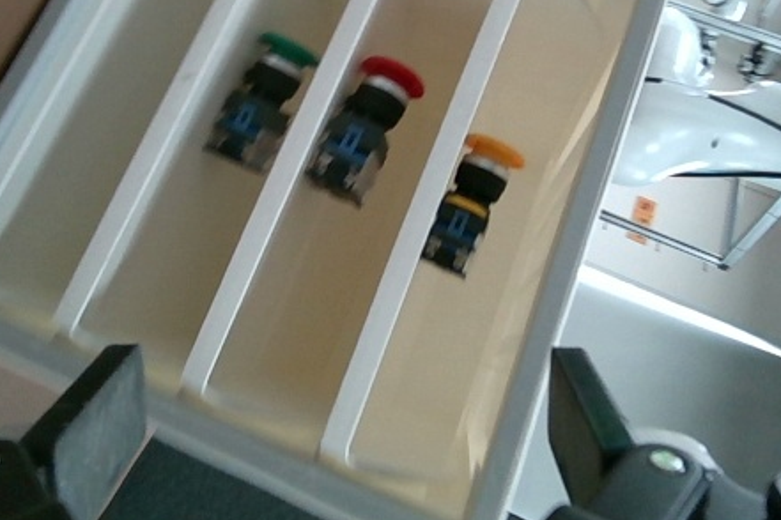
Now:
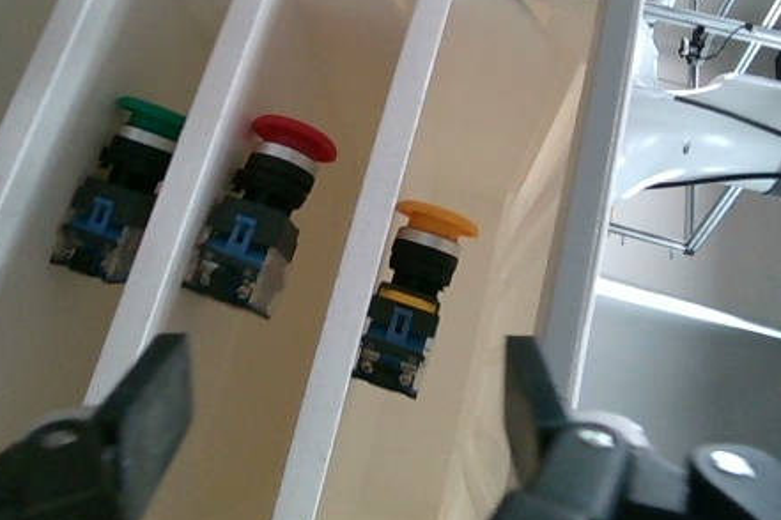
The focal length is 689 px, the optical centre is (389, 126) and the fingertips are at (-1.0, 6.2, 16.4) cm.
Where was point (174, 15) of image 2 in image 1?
out of view
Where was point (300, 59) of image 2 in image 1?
[401, 19]
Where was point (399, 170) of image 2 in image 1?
[472, 109]
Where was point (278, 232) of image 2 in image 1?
[376, 143]
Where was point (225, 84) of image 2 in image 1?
[353, 31]
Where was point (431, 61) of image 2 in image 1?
[505, 29]
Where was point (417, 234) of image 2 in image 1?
[478, 159]
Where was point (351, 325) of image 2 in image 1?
[423, 221]
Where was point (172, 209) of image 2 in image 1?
[307, 121]
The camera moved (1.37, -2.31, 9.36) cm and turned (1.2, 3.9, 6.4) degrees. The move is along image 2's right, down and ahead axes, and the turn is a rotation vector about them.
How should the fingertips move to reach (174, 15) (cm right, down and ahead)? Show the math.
In image 1: out of view, so can't triangulate
Estimated depth ≈ 33.1 cm
Right of the camera = (x - centre x) × depth / focal length = (174 - 389) × 33.1 / 689 = -10.3 cm
Down from the camera = (y - centre y) × depth / focal length = (15 - 126) × 33.1 / 689 = -5.3 cm
From the fingertips = (right, down, depth) - fingertips = (-10.3, -5.3, 33.1) - (-1.0, 6.2, 16.4) = (-9.3, -11.5, 16.7) cm
Between the fingers? no
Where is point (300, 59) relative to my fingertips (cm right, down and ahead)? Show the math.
In image 1: (401, 19)
Lens distortion: small
With the camera's turn undone = (401, 19) rotated by (-1.2, -3.9, -6.4) degrees = (343, 35)
Disparity in x = 343 - 300 = 43 px
Pixels from centre = 343 - 389 = -46 px
Depth = (focal length × move right - pixels from centre × move ahead) / disparity = (689 × 1.37 - (-46) × 9.36) / 43 = (943.93 - (-430.56)) / 43 = 1374.49 / 43 = 32.0 cm
Right of the camera = (x - centre x) × depth / focal length = (300 - 389) × 32.0 / 689 = -4.1 cm
Down from the camera = (y - centre y) × depth / focal length = (59 - 126) × 32.0 / 689 = -3.1 cm
From the fingertips = (right, down, depth) - fingertips = (-4.1, -3.1, 32.0) - (-1.0, 6.2, 16.4) = (-3.1, -9.3, 15.6) cm
Between the fingers? no
